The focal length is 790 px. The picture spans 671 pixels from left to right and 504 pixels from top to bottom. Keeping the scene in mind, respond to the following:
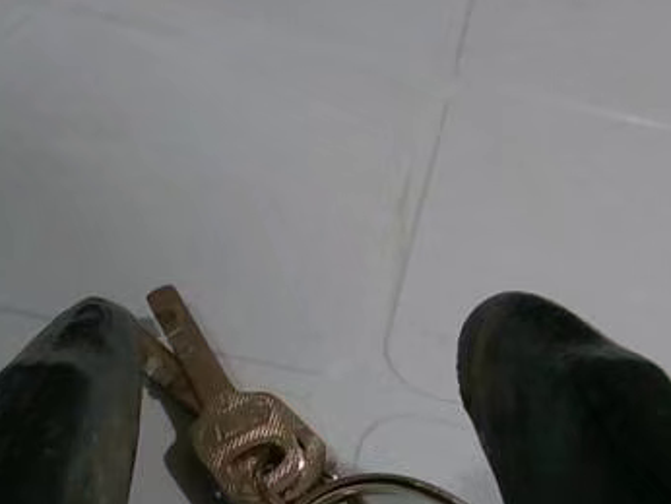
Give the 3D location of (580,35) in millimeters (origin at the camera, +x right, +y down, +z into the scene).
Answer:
(78, -69, 266)

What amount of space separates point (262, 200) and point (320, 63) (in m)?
0.064

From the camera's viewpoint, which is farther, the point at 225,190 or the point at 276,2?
the point at 276,2

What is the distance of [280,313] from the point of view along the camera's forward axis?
0.143 metres

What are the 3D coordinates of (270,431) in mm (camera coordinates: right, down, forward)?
(-10, 26, 114)

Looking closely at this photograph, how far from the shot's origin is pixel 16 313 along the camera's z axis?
0.128 metres

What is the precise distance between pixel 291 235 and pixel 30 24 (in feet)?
0.318

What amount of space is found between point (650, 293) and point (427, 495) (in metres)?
0.079

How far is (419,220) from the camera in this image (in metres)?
0.173

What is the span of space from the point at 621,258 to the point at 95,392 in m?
0.133

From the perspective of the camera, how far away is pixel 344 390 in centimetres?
13.2

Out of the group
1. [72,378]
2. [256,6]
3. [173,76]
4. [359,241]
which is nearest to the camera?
[72,378]

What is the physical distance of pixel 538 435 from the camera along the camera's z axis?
8.7 centimetres

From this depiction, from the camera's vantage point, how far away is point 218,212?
0.525 ft

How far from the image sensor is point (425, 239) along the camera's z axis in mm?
169

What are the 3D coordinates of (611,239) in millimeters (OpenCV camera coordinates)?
(61, -2, 184)

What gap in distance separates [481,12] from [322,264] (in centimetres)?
14.2

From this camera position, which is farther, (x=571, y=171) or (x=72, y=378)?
(x=571, y=171)

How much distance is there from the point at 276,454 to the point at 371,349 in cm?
3.3

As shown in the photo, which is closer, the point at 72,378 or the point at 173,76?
the point at 72,378

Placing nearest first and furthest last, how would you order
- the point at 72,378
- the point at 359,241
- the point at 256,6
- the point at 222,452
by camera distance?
1. the point at 72,378
2. the point at 222,452
3. the point at 359,241
4. the point at 256,6

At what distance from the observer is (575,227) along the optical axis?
184 millimetres

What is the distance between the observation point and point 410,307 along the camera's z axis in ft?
0.499
